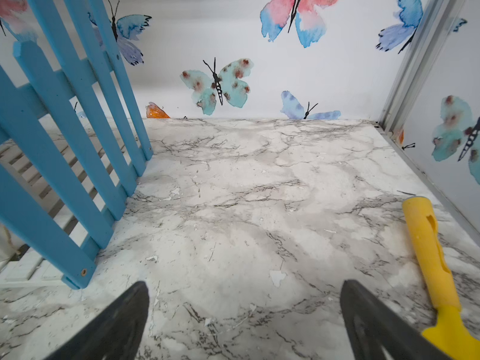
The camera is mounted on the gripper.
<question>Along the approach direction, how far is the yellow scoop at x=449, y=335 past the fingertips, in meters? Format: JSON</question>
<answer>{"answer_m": 0.024}</answer>
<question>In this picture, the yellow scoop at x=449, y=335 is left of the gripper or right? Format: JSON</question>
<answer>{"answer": "right"}</answer>
